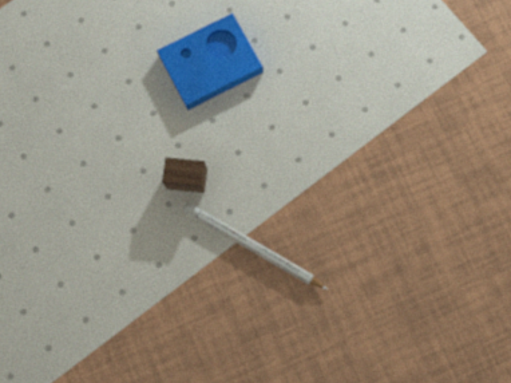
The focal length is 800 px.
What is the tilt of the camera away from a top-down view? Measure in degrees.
13
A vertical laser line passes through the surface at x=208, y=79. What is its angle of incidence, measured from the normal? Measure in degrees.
0
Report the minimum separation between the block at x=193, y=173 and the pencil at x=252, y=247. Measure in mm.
11
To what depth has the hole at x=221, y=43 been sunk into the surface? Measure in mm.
6
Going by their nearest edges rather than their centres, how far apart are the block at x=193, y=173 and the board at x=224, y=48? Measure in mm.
51
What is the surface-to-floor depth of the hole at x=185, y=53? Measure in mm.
5
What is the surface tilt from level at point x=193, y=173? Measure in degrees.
0
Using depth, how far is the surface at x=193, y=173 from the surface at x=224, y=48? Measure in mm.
122
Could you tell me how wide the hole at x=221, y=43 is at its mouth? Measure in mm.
27
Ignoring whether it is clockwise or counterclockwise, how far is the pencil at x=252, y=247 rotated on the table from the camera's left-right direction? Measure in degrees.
31
